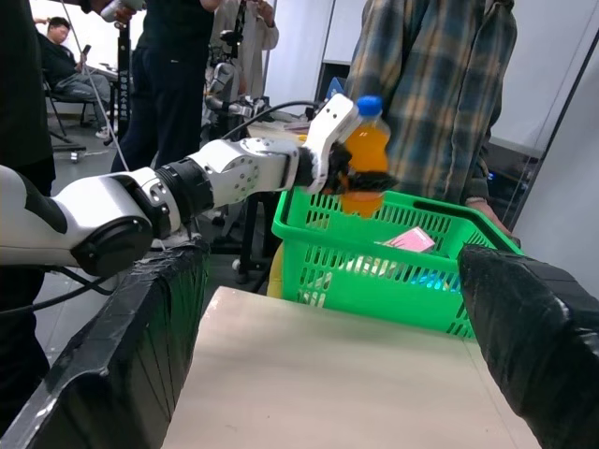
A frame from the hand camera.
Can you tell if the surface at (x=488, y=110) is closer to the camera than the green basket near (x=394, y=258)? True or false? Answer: False
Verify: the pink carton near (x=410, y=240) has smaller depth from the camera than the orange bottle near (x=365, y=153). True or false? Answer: False
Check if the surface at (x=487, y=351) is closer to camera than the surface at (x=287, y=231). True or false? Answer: True
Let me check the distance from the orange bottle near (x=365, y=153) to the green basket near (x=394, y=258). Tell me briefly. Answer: Estimated: 15.8 centimetres.
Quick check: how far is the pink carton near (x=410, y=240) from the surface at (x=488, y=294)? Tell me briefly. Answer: Estimated: 65.3 centimetres.
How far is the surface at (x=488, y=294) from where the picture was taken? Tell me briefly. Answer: I'd say 8.5 centimetres.
